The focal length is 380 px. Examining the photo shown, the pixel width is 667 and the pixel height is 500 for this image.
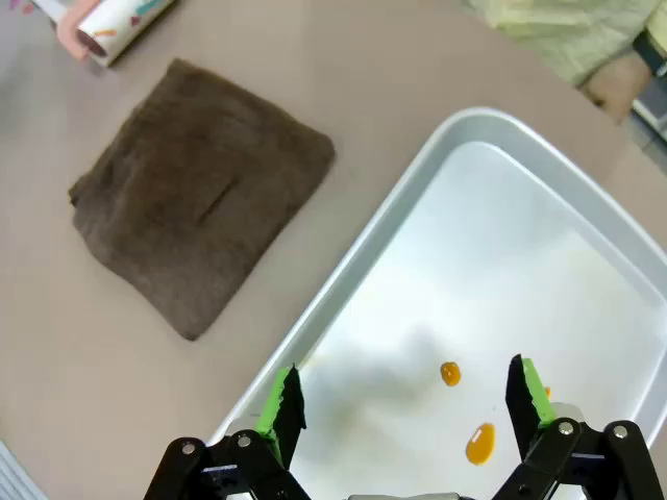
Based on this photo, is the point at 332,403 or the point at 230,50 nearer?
the point at 332,403

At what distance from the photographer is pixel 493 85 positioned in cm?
27.0

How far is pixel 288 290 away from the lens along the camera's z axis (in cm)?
24.8

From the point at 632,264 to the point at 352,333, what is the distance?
241 mm

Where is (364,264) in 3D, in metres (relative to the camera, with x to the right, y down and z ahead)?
(0.023, 0.002, 0.240)

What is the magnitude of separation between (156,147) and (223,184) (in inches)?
2.55

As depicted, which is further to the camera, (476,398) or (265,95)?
(265,95)

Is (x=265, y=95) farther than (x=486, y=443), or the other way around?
(x=265, y=95)

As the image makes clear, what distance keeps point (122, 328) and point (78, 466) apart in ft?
0.428

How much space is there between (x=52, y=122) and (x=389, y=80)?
310mm

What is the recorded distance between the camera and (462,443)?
0.229 m

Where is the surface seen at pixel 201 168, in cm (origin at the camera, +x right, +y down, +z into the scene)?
(-8.9, -6.6, 25.2)

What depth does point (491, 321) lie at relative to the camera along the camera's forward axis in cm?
24.1

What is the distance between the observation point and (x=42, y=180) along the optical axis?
0.267m

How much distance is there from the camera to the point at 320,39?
0.279m

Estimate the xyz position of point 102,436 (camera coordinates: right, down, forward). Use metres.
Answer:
(-0.172, 0.134, 0.233)

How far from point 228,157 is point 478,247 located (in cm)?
18.5

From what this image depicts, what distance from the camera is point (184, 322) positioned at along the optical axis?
23.8 cm

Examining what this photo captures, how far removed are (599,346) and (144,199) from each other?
357 millimetres

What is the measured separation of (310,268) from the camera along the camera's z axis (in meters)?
0.250

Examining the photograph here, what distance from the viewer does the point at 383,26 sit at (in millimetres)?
281
